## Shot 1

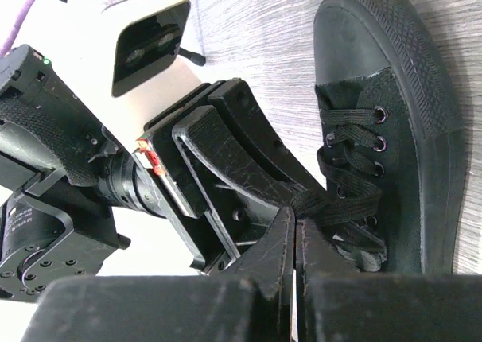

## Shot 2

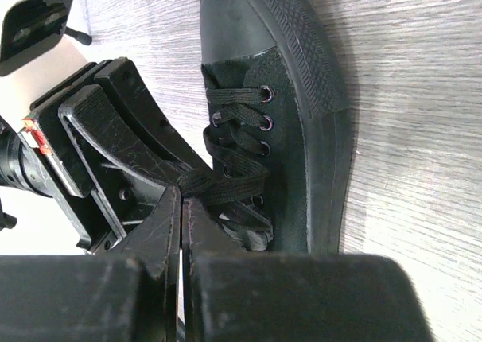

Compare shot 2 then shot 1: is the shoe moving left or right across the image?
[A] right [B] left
A
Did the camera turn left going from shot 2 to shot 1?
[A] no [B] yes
B
